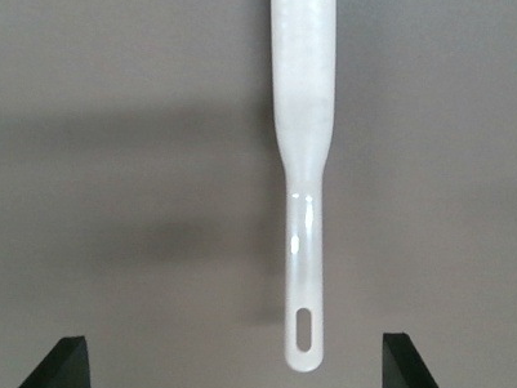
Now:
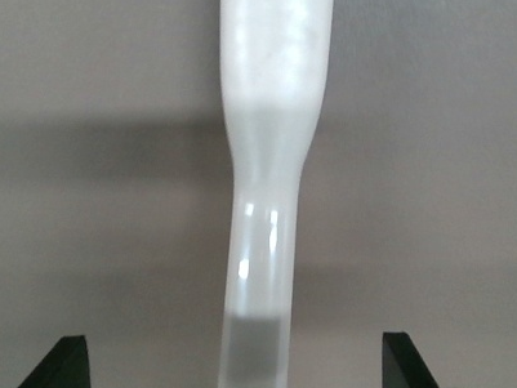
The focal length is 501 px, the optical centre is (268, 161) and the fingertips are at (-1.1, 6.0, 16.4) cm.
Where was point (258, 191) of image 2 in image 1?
[299, 185]
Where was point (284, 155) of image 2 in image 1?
[313, 157]
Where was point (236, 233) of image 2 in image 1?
[288, 216]
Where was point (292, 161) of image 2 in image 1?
[318, 163]
